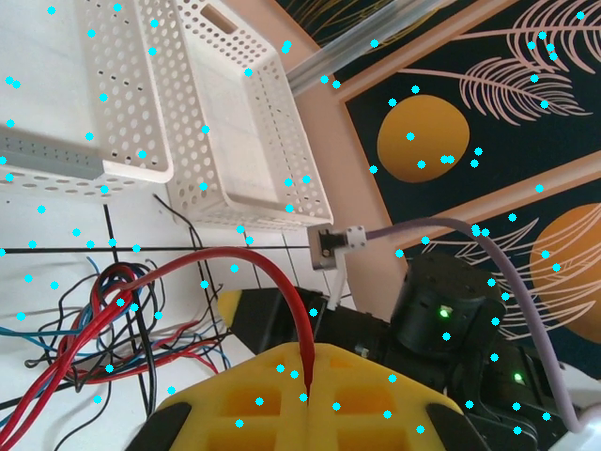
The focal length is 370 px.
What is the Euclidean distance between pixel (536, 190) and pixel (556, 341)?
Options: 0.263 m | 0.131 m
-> 0.263 m
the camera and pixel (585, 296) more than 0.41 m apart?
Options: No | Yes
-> Yes
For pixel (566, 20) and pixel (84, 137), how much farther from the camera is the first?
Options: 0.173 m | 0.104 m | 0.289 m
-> 0.289 m
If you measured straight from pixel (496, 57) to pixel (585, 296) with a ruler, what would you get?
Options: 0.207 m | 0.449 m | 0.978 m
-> 0.449 m
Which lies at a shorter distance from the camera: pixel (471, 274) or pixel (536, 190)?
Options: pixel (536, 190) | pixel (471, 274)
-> pixel (471, 274)
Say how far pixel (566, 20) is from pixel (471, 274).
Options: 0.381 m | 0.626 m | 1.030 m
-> 0.626 m
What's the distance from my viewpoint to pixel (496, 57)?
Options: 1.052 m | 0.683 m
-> 0.683 m
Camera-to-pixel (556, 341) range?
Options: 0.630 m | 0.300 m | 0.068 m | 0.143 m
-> 0.630 m
